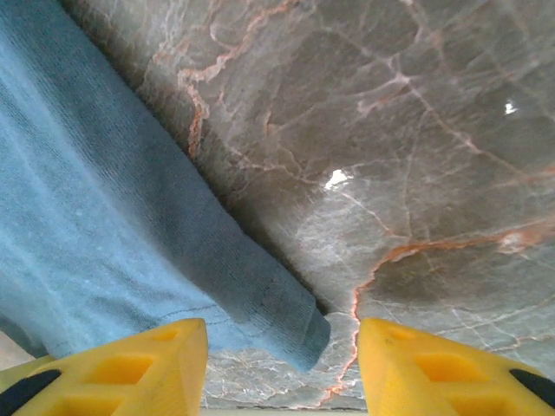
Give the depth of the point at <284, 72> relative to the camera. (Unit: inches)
Roughly 2.7 inches.

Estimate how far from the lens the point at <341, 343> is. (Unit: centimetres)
Roughly 11.9 centimetres.

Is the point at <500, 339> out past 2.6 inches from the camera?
Yes.

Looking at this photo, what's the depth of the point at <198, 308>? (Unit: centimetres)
Roughly 11.8 centimetres.

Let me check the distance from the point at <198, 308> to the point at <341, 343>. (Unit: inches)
Roughly 2.0 inches.

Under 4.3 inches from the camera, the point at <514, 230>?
Yes.

